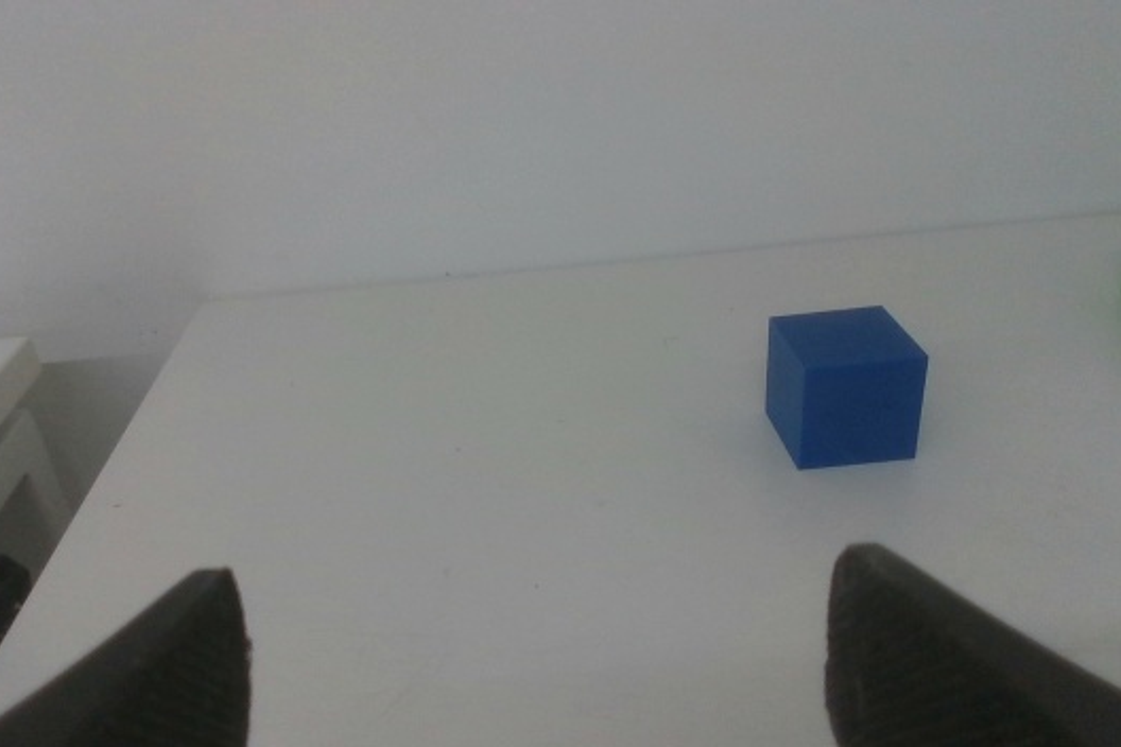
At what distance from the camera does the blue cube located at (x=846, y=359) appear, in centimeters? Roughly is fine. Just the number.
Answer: 38
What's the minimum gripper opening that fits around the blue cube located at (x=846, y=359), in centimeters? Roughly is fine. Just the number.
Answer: 7
